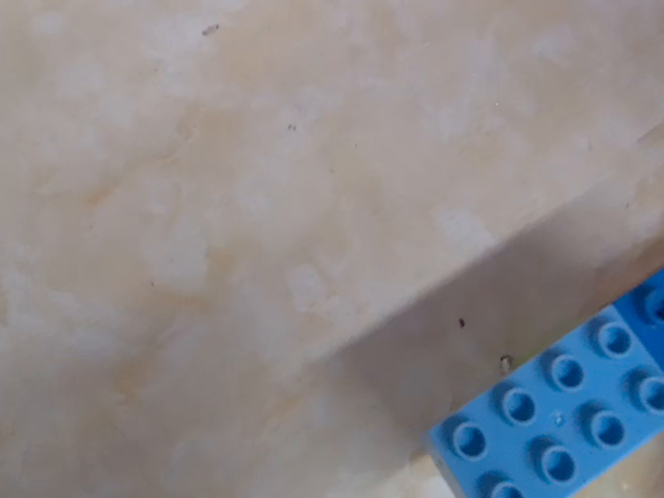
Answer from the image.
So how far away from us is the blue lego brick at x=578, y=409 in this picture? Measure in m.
Approximately 0.175m
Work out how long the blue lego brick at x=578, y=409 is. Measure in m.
Approximately 0.065m
